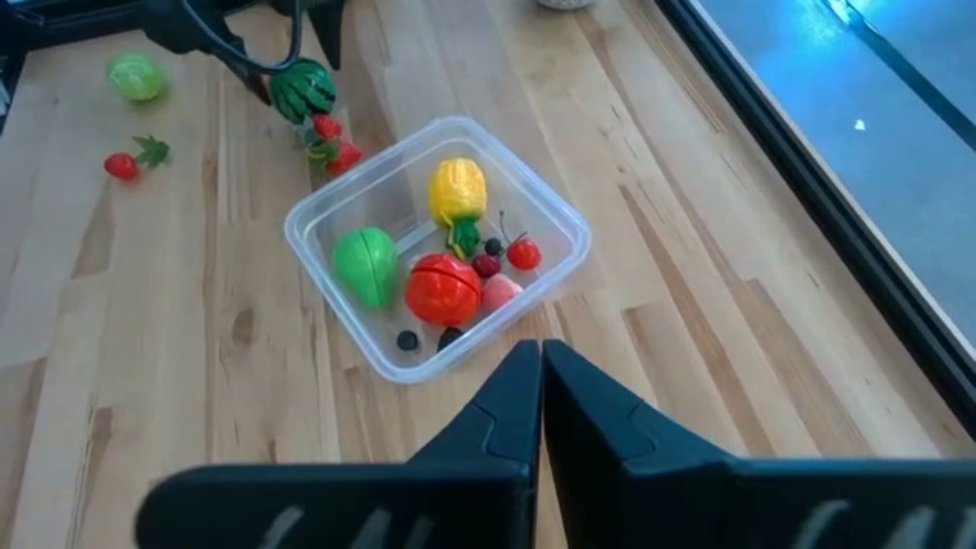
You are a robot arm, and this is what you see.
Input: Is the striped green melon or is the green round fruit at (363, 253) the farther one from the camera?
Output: The striped green melon
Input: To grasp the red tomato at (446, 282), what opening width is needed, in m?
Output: 0.053 m
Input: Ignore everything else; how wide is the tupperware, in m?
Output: 0.200 m
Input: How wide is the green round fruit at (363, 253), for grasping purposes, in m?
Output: 0.049 m
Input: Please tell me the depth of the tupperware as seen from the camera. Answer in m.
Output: 0.442 m
